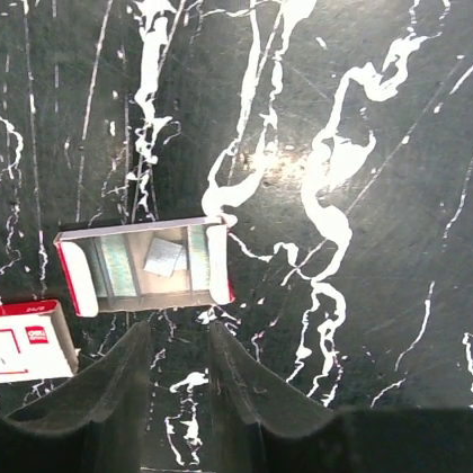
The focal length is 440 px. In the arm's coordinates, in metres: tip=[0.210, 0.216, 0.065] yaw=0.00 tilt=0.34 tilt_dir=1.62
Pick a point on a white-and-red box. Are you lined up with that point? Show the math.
White-and-red box: pixel (16, 342)
Where the gripper would land: (181, 262)
Offset right in the picture ≈ -0.076 m
Offset up in the picture ≈ -0.038 m
Picture right, in the arm's axes = (cos(yaw), sin(yaw)) = (cos(0.00), sin(0.00)) = (1.000, 0.000)
Picture up, in the arm's axes = (-sin(yaw), cos(yaw)) = (0.000, 1.000)
Move = offset right · picture right + offset up · picture up = -0.076 · (1.000, 0.000) + (-0.038) · (0.000, 1.000) = (-0.076, -0.038) m
Target = tip + move = (0.210, 0.216) + (-0.076, -0.038) = (0.134, 0.178) m
Distance to move = √((-0.076)² + (-0.038)²) = 0.085 m
Lined up (within 0.02 m)? 0.085 ≥ 0.02, so no
